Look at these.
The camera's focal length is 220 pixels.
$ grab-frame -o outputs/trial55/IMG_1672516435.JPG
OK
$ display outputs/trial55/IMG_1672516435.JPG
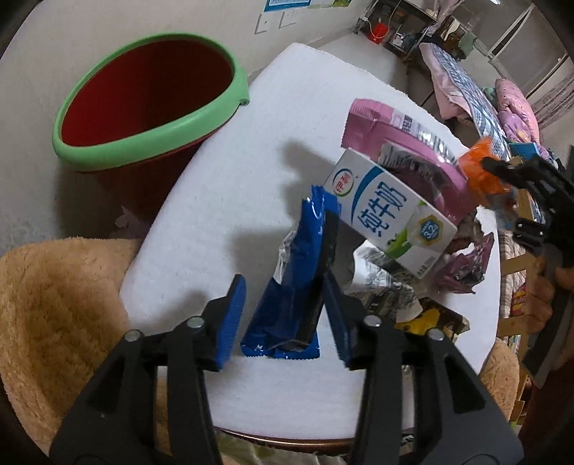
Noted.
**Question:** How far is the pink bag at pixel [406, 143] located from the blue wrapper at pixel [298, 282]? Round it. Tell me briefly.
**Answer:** Around 5 inches, point to point.

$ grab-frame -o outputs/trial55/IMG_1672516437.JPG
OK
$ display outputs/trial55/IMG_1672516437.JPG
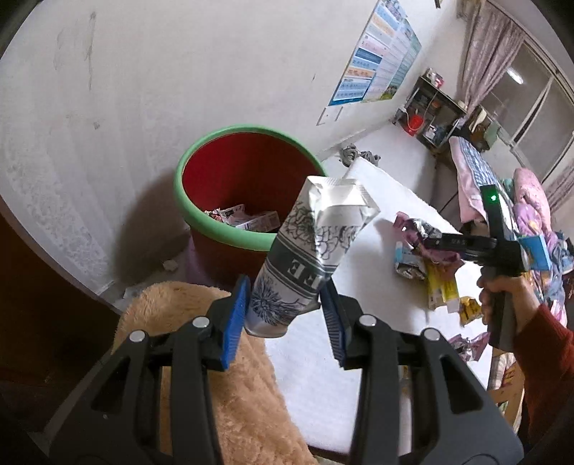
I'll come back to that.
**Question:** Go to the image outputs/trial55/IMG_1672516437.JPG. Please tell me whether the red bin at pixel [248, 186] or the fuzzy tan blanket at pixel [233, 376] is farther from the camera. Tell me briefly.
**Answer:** Farther: the red bin

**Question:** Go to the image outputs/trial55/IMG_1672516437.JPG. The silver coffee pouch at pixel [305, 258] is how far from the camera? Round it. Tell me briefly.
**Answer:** 4 inches, roughly.

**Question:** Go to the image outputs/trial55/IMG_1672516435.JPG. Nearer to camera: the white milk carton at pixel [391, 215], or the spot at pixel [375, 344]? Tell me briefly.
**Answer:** Looks like the spot at pixel [375, 344].

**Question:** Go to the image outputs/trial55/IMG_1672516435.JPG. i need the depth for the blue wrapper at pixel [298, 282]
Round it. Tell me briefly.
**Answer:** The blue wrapper at pixel [298, 282] sits about 5 inches away.

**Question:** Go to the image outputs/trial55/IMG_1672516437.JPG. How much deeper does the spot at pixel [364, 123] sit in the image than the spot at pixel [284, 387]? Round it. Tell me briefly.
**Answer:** Just about 47 inches.

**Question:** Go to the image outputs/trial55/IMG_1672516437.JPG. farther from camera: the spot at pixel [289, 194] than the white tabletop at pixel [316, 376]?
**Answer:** Yes.

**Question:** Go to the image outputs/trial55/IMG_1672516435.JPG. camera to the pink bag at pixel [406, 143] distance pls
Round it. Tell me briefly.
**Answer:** 6 inches or so.

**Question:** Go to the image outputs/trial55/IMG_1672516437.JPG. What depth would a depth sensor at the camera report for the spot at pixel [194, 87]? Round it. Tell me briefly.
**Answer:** Somewhere near 13 inches.

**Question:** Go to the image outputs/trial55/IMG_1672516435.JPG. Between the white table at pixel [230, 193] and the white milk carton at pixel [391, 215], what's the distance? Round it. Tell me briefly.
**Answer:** It comes to 5 inches.

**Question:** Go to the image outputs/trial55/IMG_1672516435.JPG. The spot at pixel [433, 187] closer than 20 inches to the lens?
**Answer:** Yes.

